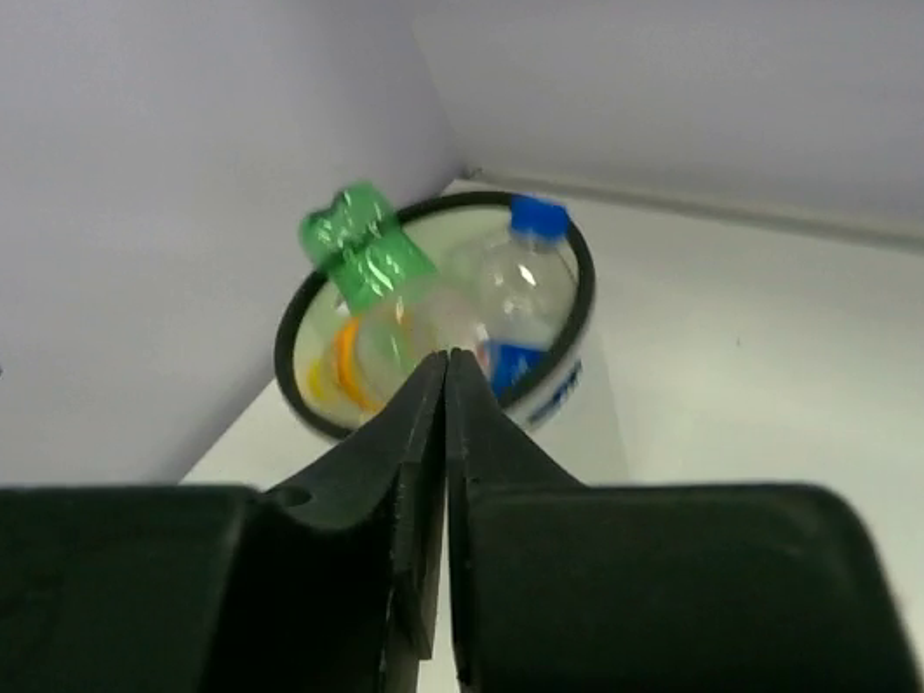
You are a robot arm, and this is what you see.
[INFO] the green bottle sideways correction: 2.4 inches to the left
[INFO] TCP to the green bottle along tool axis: 7.5 inches
